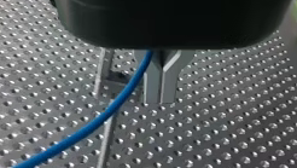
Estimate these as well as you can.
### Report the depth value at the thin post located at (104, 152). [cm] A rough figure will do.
Around 29 centimetres.

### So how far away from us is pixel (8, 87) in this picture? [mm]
Around 390 millimetres.

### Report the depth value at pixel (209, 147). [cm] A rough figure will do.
Around 38 centimetres.

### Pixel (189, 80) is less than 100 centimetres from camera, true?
Yes.

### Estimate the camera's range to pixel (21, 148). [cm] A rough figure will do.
Around 34 centimetres.

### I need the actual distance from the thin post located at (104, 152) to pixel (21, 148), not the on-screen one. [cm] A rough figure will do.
Around 9 centimetres.

